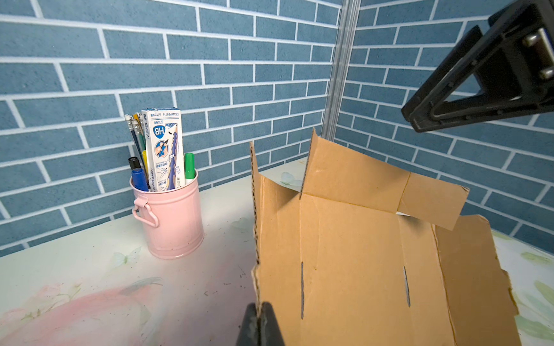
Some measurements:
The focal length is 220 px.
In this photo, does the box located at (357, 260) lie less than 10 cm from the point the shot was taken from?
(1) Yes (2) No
(2) No
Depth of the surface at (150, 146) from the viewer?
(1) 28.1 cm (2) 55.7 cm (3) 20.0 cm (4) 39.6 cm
(1) 28.1 cm
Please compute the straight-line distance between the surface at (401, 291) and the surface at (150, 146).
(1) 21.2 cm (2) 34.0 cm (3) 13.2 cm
(2) 34.0 cm
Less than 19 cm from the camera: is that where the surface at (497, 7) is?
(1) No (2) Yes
(1) No
